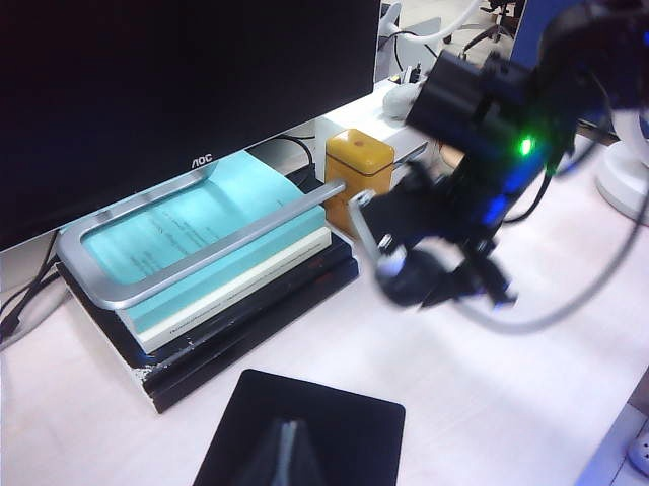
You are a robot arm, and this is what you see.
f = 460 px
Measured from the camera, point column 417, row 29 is 83.8 centimeters away.
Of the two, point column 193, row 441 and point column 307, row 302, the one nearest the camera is point column 193, row 441.
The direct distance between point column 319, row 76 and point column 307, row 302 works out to 26.5 centimeters.
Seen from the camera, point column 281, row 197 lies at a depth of 57.1 centimeters.
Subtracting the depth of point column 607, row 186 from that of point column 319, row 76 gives -23.8 centimeters.
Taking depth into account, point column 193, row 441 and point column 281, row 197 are 28.7 centimeters apart.
